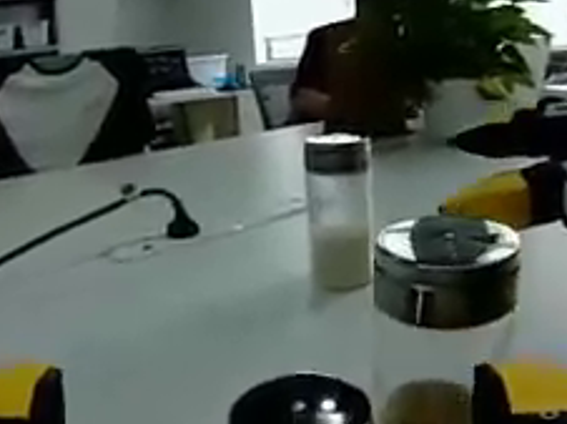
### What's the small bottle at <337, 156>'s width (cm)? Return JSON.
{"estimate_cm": 4.8}

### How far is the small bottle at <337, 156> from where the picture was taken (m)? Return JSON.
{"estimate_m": 0.404}

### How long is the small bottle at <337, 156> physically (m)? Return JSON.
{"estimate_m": 0.127}

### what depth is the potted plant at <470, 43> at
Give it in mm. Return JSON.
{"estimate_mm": 955}

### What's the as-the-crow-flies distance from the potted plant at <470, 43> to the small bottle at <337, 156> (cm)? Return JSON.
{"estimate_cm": 67.1}

